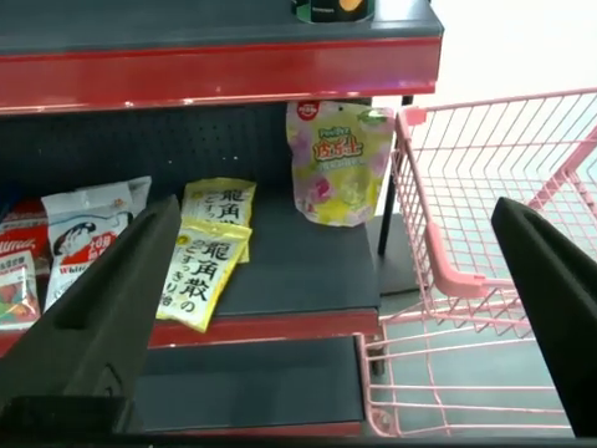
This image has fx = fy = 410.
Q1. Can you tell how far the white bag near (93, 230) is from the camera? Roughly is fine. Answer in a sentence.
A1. The z-distance from the camera to the white bag near (93, 230) is 667 mm.

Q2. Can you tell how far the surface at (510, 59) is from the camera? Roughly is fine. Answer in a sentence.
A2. The z-distance from the camera to the surface at (510, 59) is 2133 mm.

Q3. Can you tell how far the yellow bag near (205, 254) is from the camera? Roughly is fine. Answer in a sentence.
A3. The z-distance from the camera to the yellow bag near (205, 254) is 656 mm.

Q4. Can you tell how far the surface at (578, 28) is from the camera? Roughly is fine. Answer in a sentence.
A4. The z-distance from the camera to the surface at (578, 28) is 2309 mm.

